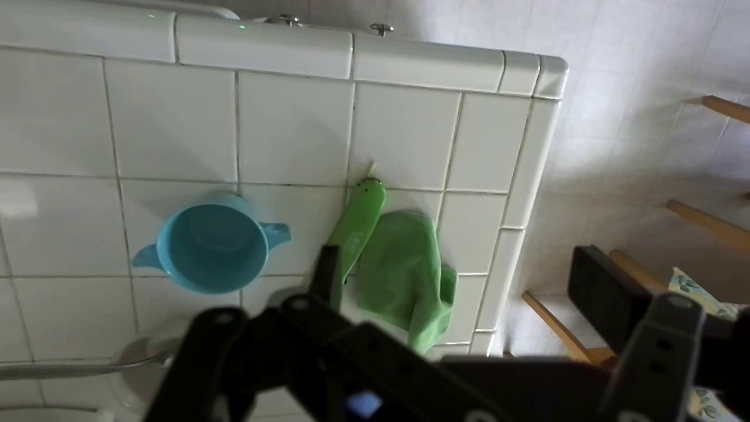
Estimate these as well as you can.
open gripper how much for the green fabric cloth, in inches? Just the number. 4.6
